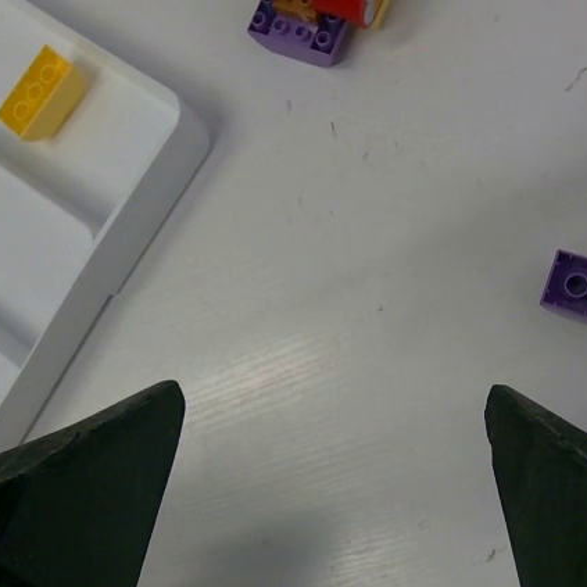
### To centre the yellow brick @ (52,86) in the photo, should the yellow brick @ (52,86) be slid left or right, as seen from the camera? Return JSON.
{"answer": "right"}

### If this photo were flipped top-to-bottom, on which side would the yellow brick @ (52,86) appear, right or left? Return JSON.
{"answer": "left"}

